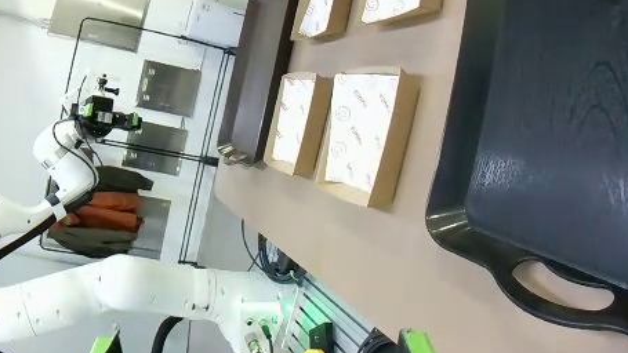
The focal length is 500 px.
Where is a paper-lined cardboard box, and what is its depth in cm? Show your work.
Position in the image: (304, 95)
Endpoints: (287, 172), (310, 73)
Size in the image = sqrt((310 - 287)**2 + (172 - 73)**2) = 102 px
Physical size ~ 14.7 cm
Depth = focal length * physical size / size in the image = 500 * 14.7 / 102 = 72.1 cm
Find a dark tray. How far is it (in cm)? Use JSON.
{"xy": [565, 164], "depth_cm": 29.4}
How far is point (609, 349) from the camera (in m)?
0.242
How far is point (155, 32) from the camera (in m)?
4.126
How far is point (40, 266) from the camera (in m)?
4.287
